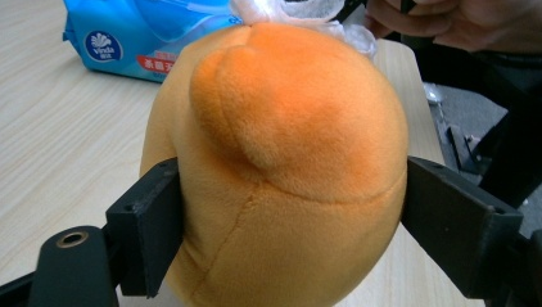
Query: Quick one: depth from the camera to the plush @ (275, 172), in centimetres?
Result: About 6.3 cm.
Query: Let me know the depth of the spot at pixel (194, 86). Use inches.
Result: About 2.5 in.
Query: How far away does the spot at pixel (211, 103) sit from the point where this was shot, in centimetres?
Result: About 6.1 cm.
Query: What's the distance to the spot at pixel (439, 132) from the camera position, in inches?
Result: About 51.6 in.
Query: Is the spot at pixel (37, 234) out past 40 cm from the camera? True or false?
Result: False.
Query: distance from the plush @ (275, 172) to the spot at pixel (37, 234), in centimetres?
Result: About 17.5 cm.
